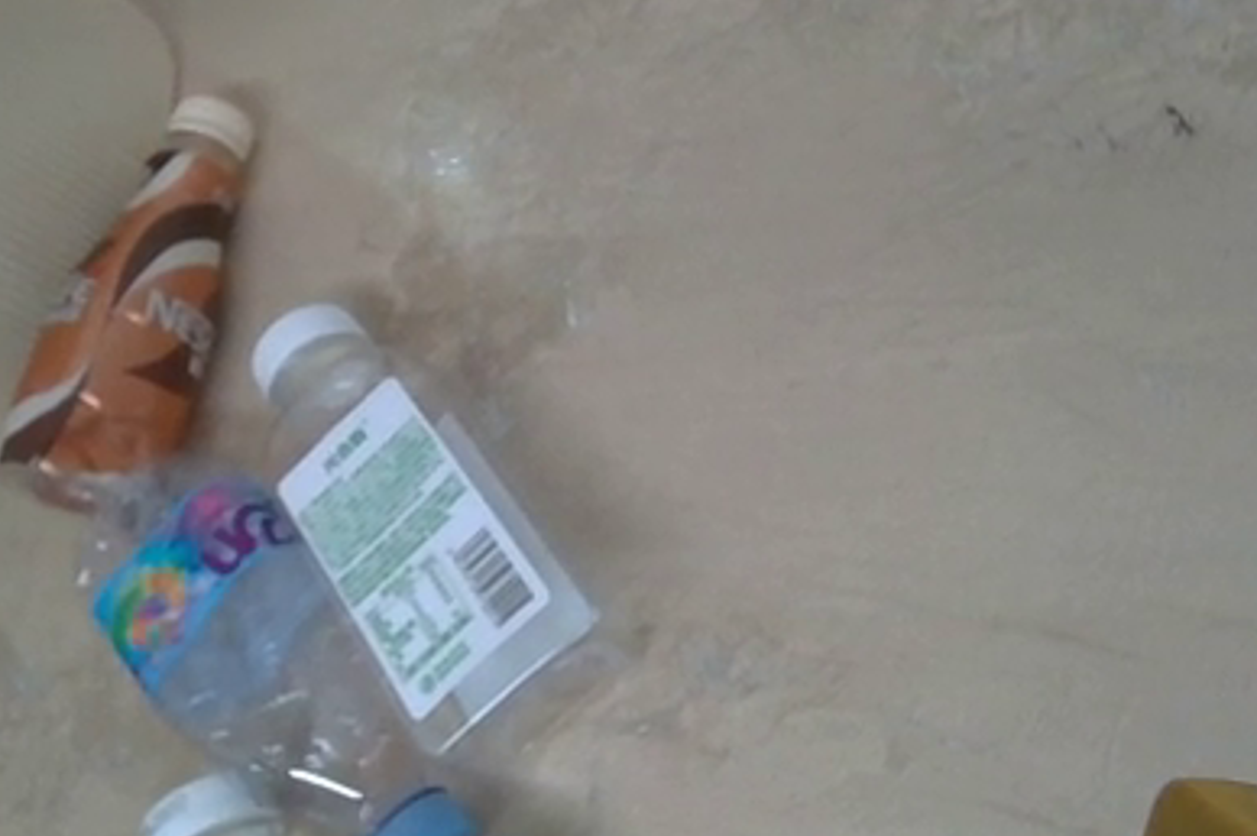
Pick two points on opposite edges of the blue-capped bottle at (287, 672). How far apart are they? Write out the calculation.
Physical span ~ 5.6 cm
Endpoints: (193, 739), (344, 633)
Apparent span = sqrt((344 - 193)**2 + (739 - 633)**2) = 184 px
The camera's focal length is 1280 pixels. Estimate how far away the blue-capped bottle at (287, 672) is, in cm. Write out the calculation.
Distance = focal length * physical span / apparent span = 1280 * 5.6 / 184 = 39.0 cm
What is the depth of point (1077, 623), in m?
0.31
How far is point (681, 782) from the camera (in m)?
0.35
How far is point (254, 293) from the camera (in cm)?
49.2
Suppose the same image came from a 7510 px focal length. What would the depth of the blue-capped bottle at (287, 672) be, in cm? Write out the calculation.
Distance = focal length * physical span / apparent span = 7510 * 5.6 / 184 = 228.6 cm
